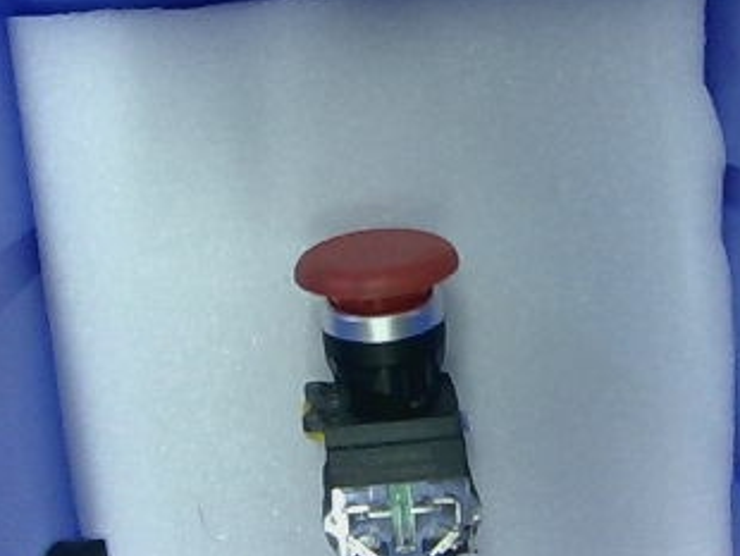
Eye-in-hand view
In the real scene, the point at (196, 342) and the point at (108, 122) are separated by 6.0cm, point to point.
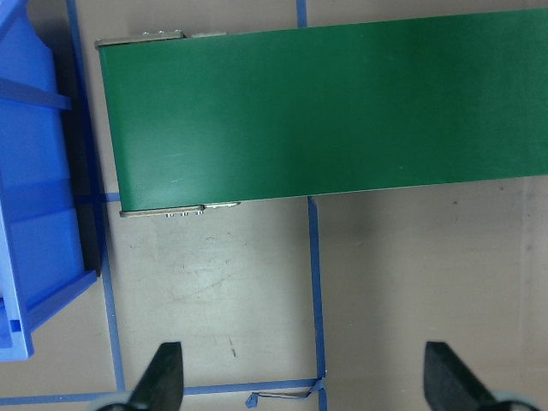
In the real scene, the point at (497, 213) and the point at (479, 349) are separated by 16.4cm, point to point.
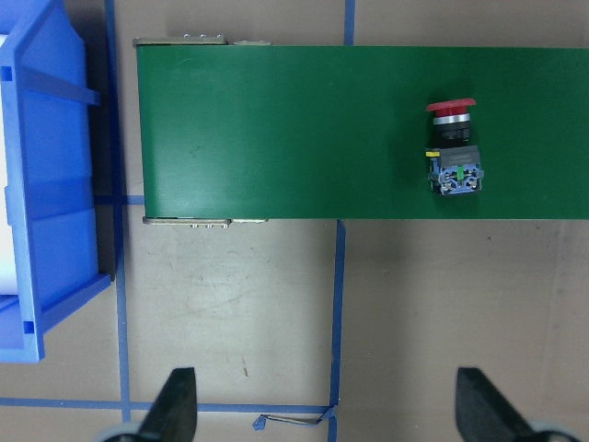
In the real scene, the point at (436, 262) and the point at (318, 366) are separated by 17.6cm, point to point.
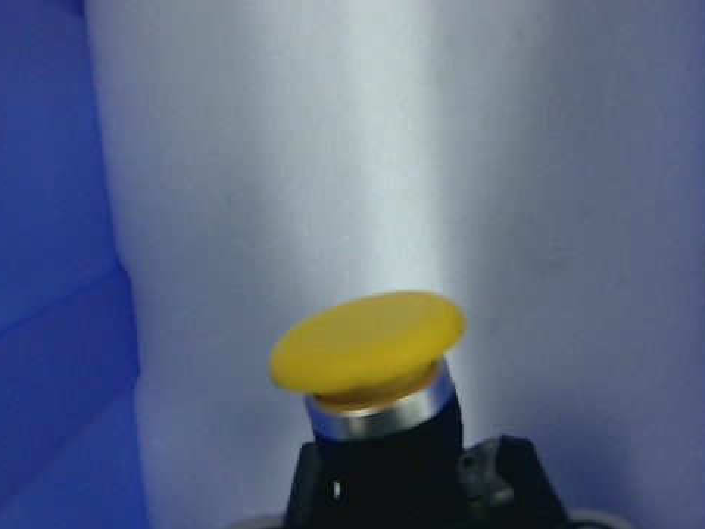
In the real scene, the point at (178, 59) and the point at (589, 516) are separated by 15.4cm, point to point.
